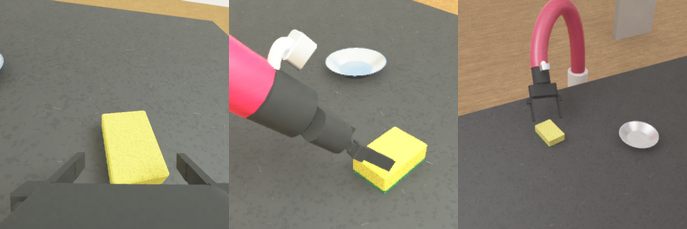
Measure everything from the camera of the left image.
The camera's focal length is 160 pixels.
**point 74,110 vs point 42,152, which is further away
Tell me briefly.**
I think point 74,110.

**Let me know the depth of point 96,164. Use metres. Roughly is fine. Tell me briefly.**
Maybe 0.21 metres.

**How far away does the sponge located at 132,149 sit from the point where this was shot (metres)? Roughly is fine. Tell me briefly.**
Its depth is about 0.19 metres.

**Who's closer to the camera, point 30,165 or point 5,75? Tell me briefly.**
Looks like point 30,165.

